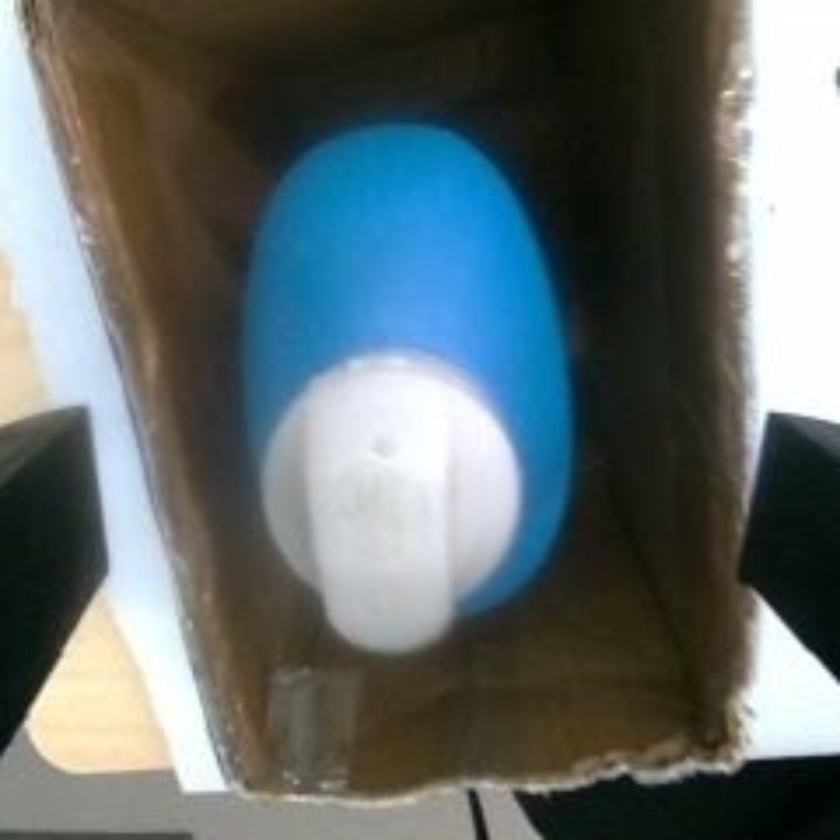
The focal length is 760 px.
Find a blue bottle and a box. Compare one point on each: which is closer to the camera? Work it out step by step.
Blue bottle: at (404, 365), depth ≈ 9.4 cm
Box: at (575, 691), depth ≈ 15.6 cm
Comparison: 9.4 < 15.6
Closer to the camera: blue bottle
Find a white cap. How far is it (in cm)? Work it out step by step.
Location: (390, 460)
Edge pixels: (296, 399), (479, 583)
Apparent size = √((479 − 296)² + (583 − 399)²) = 260 px
True size ≈ 3.2 cm
Depth = focal length × true size / apparent size = 760 × 3.2 / 260 = 9.4 cm
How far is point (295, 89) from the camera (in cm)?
26.1
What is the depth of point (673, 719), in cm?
14.1
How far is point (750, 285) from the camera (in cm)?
11.0
